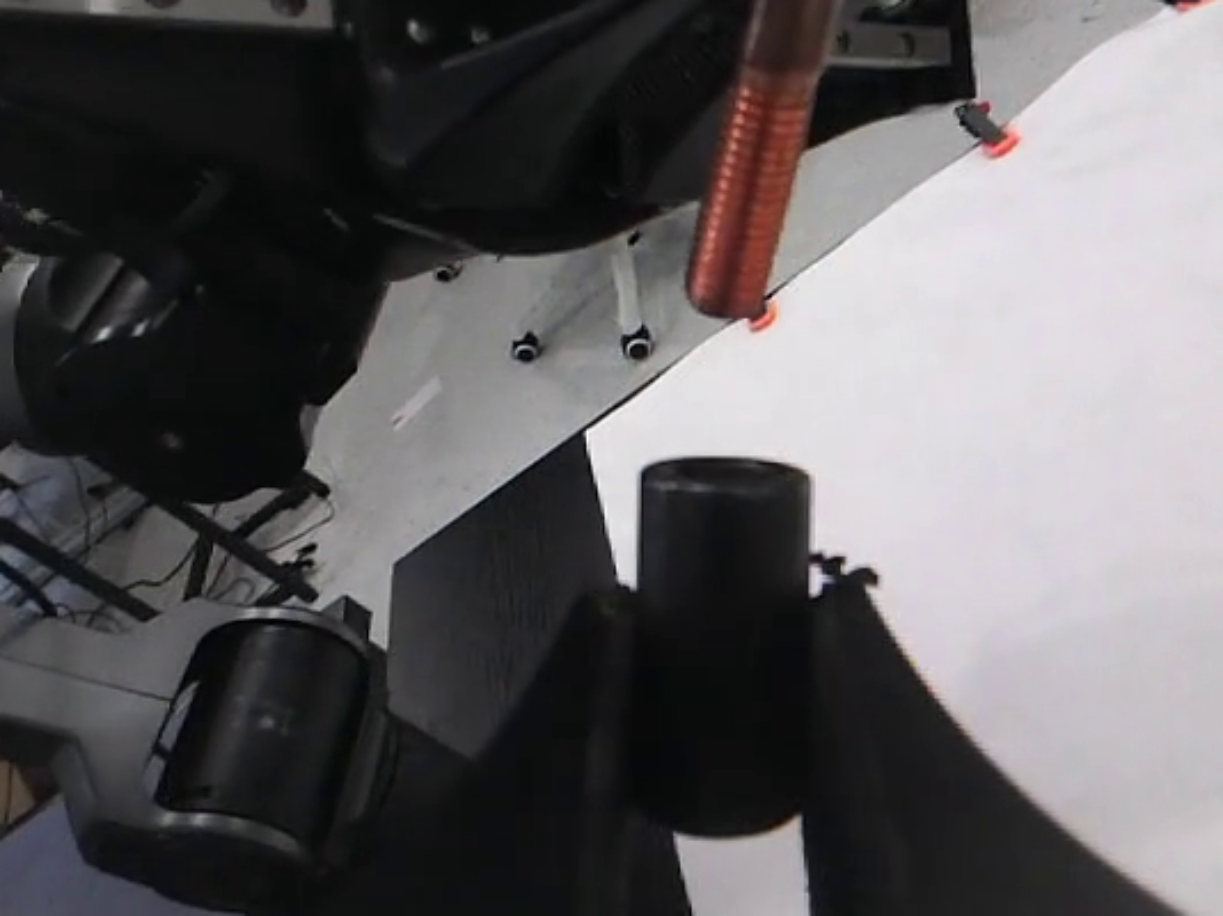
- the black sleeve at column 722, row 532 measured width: 1.6 centimeters
